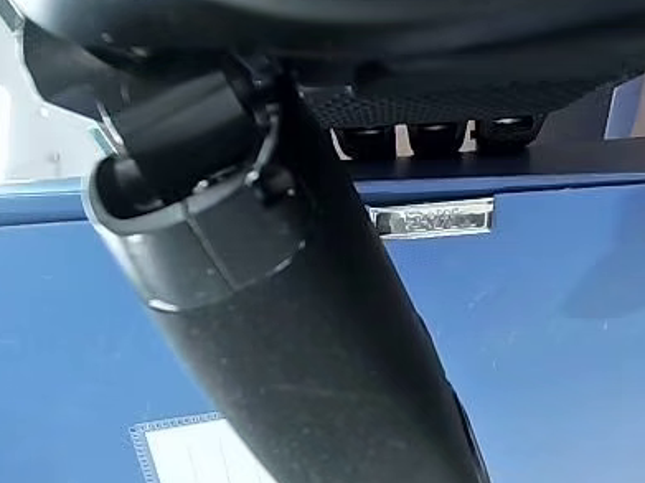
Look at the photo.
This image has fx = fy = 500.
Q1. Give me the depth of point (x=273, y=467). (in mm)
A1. 73 millimetres

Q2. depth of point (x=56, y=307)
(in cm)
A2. 11.2 centimetres

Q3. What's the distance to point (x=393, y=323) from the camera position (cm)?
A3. 6.8 centimetres

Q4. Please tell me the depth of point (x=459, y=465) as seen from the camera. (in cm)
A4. 7.7 centimetres

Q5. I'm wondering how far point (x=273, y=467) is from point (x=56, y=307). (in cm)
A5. 6.5 centimetres

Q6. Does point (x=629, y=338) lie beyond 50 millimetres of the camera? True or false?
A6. true

